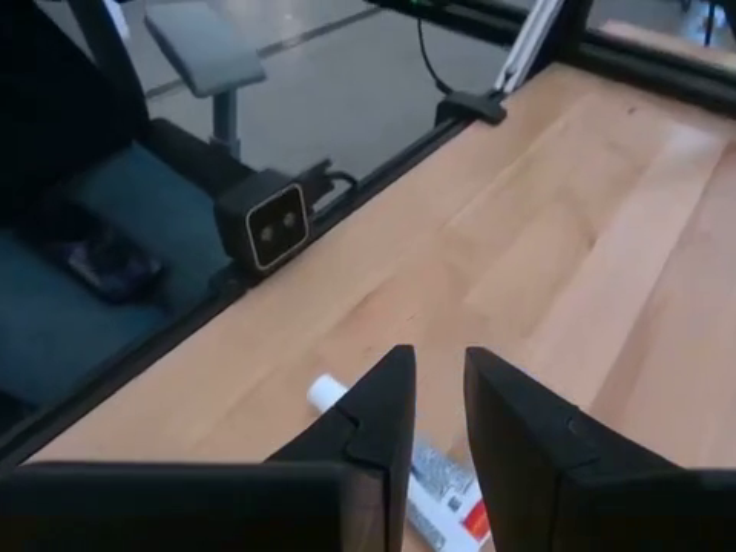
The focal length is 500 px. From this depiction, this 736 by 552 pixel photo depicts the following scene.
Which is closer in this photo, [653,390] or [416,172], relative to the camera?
[653,390]

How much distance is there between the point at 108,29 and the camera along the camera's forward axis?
608 mm

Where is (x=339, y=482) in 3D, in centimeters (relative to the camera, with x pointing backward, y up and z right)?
(-3.5, -1.4, -0.2)

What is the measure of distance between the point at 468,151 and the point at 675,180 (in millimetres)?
170

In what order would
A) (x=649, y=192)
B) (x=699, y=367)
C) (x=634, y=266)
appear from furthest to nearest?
(x=649, y=192), (x=634, y=266), (x=699, y=367)

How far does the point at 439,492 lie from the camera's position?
20.6 cm

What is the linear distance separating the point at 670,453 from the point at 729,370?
2.84 inches

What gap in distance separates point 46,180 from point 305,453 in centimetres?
62.1

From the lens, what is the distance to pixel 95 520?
1.44 inches

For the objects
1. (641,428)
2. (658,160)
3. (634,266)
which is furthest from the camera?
(658,160)

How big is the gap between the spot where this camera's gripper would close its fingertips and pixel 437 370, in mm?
159

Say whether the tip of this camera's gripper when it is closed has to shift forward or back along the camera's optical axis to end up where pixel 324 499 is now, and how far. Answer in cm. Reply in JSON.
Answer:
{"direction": "back", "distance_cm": 7.3}

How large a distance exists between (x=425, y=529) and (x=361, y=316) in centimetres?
12.2

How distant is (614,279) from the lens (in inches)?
12.26

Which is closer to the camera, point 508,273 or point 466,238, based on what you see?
point 508,273

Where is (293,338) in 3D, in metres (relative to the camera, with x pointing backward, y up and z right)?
(-0.277, -0.034, -0.040)

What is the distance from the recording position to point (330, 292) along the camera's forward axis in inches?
11.85

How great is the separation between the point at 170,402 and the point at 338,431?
208mm

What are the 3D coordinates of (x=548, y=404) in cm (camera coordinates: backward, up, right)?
(-7.6, -2.0, 2.8)

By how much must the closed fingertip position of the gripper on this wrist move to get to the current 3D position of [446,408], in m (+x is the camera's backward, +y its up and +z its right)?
(-0.139, -0.047, 0.022)

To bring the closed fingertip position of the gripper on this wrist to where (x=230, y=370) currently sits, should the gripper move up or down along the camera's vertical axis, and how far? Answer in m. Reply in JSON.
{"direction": "down", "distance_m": 0.029}

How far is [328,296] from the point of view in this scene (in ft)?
0.978

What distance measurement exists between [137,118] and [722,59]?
0.699 m

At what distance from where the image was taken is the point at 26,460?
230 mm

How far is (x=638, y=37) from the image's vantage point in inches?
22.44

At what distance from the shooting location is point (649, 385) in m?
0.257

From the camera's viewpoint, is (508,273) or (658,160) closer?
(508,273)
